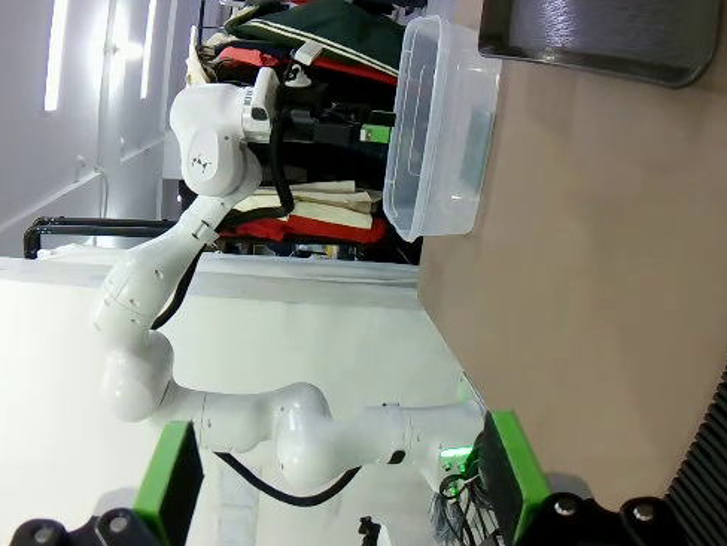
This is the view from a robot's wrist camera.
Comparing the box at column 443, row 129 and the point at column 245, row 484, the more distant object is the point at column 245, row 484.
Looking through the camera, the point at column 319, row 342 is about 204 centimetres away.
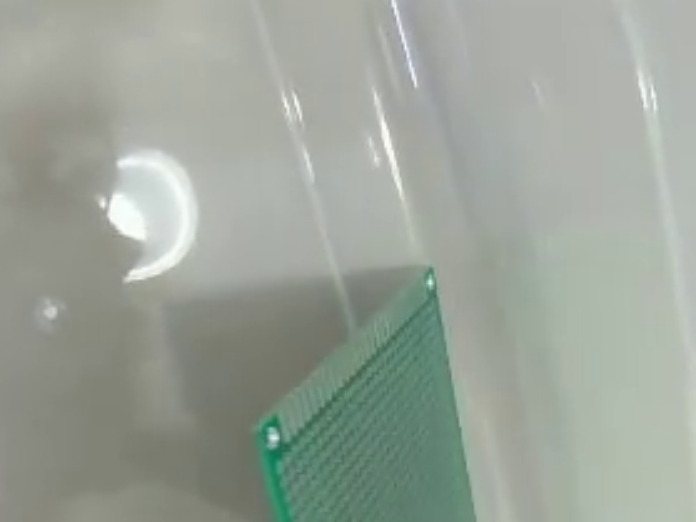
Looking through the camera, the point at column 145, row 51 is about 17 centimetres away.
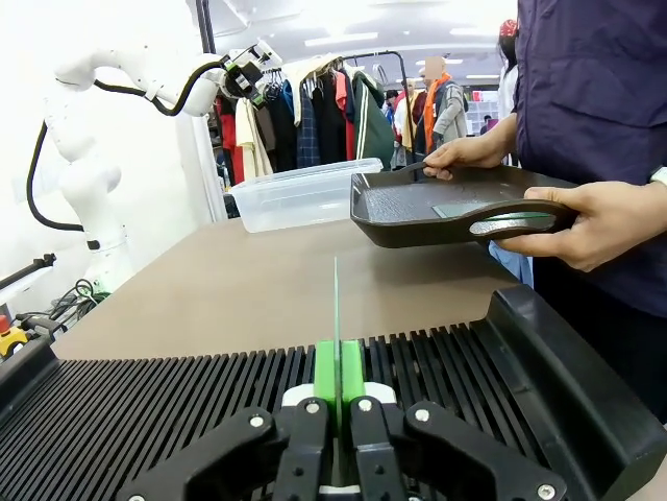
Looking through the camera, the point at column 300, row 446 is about 9 centimetres away.
